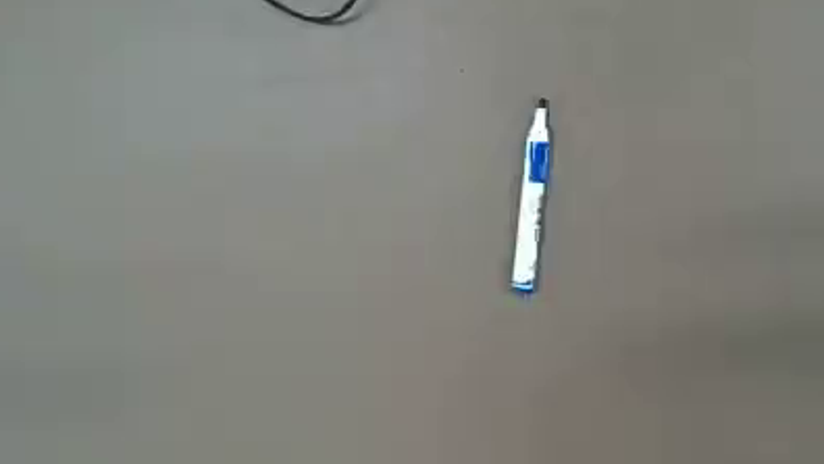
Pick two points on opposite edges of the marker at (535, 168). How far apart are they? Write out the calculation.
Physical size ≈ 13.5 cm
Edge pixels: (522, 292), (543, 100)
Size in pixels = √((543 − 522)² + (292 − 100)²) = 193 px
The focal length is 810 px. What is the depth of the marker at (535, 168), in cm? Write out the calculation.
Distance from the camera = focal length × physical size ÷ size in pixels = 810 × 13.5 ÷ 193 = 56.7 cm
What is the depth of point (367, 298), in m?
0.590
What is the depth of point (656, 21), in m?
0.557
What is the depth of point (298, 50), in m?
0.570
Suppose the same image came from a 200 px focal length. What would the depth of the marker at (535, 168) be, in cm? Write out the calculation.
Distance from the camera = focal length × physical size ÷ size in pixels = 200 × 13.5 ÷ 193 = 14.0 cm
